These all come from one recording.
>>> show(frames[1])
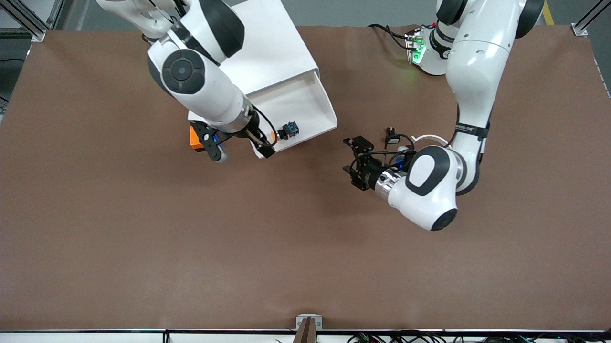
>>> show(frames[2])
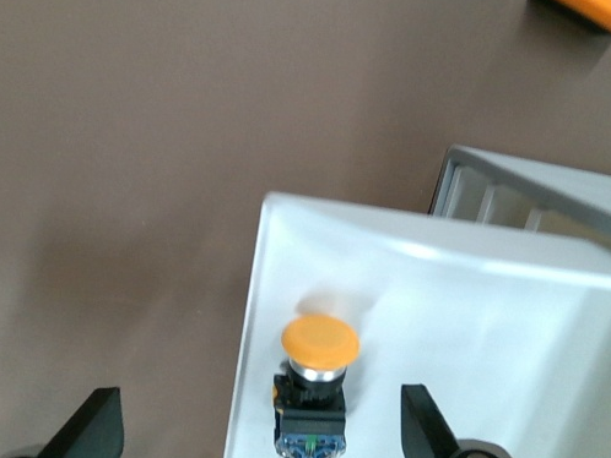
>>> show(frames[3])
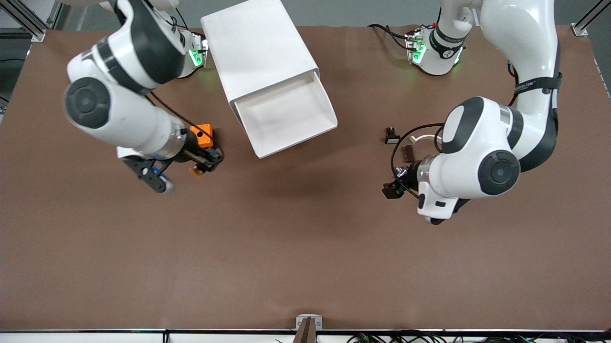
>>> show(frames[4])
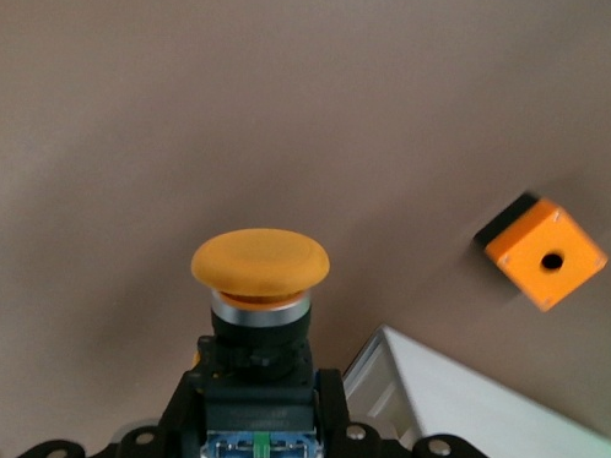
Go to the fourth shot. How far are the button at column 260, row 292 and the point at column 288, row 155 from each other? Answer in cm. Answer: Somewhere around 35.1 centimeters.
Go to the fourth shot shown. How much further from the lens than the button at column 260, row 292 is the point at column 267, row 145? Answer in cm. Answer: 33.5 centimeters.
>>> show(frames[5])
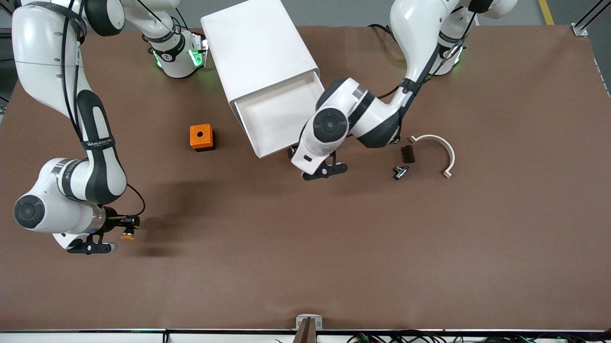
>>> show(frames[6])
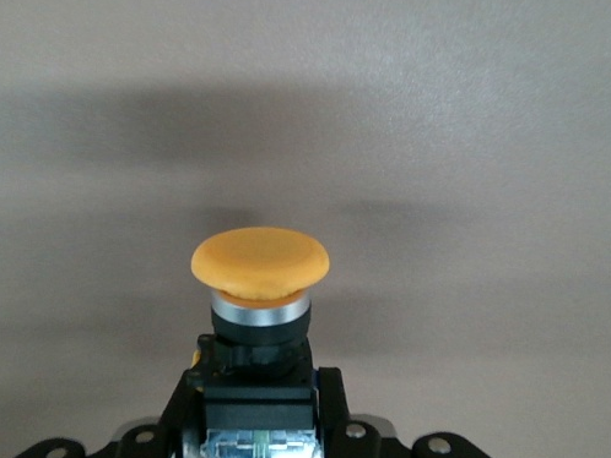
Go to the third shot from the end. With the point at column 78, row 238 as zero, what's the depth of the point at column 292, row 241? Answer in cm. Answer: Looks like -34.6 centimeters.
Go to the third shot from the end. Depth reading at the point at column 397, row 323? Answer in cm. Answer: 53.2 centimeters.
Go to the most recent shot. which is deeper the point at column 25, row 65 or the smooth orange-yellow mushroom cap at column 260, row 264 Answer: Farther: the point at column 25, row 65
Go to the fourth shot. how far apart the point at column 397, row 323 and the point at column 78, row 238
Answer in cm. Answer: It comes to 35.8 centimeters.
